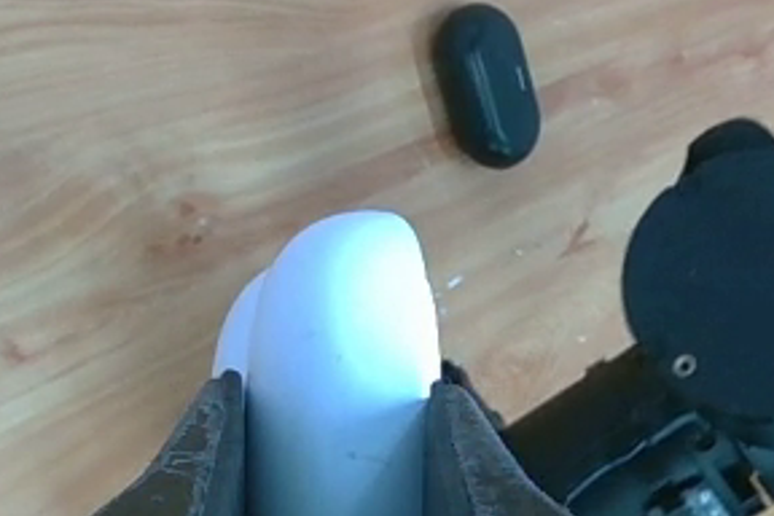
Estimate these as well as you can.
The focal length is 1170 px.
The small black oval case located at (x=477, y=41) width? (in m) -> ~0.035 m
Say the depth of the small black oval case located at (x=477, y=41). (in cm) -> ~45.6 cm
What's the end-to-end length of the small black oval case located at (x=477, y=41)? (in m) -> ~0.065 m
